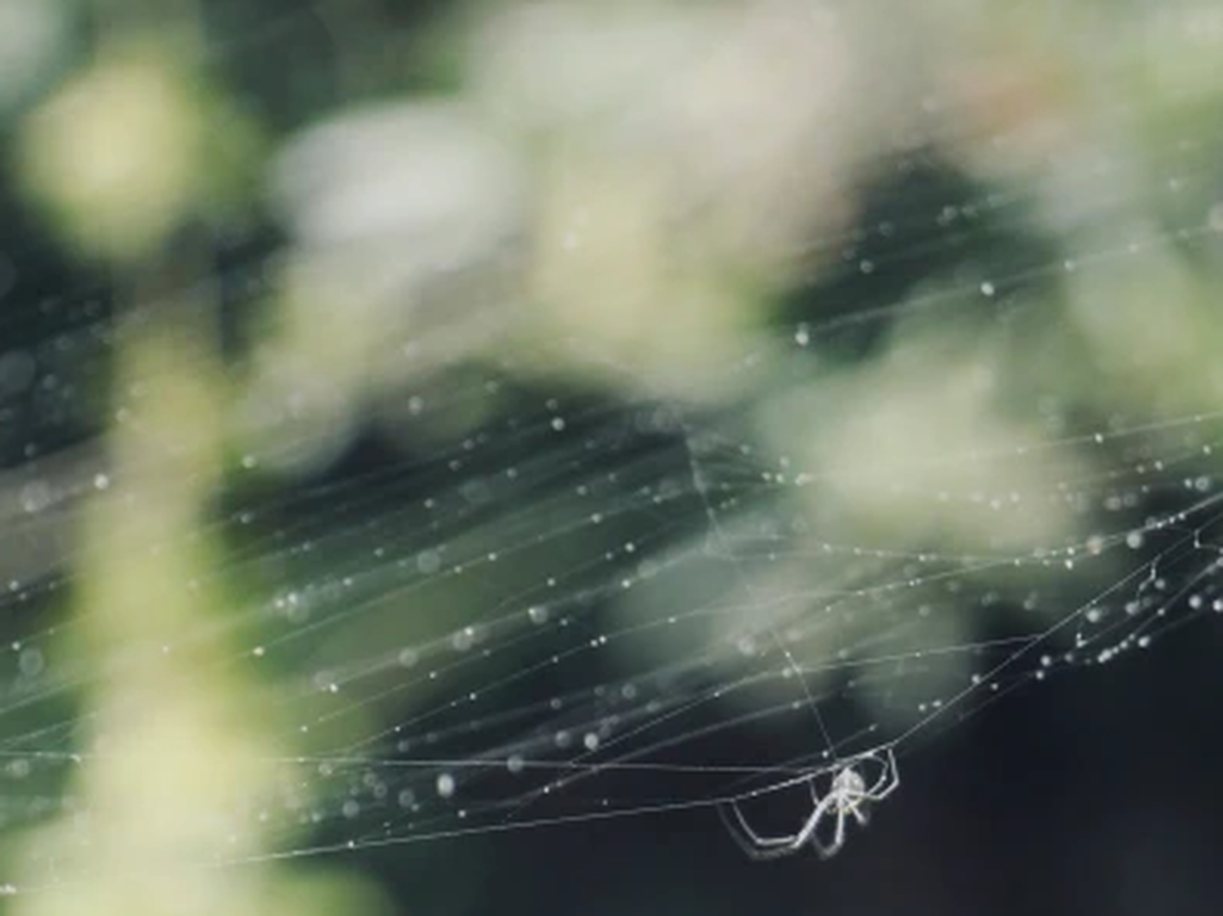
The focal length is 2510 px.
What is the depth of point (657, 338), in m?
0.270
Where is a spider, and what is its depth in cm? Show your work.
Location: (825, 809)
Edges: (744, 849), (896, 772)
Apparent size = sqrt((896 - 744)^2 + (849 - 772)^2) = 170 px
Real size ≈ 1.8 cm
Distance from the camera = focal length * real size / apparent size = 2510 * 1.8 / 170 = 26.6 cm
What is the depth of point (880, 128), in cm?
26.8
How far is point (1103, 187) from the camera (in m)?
0.263
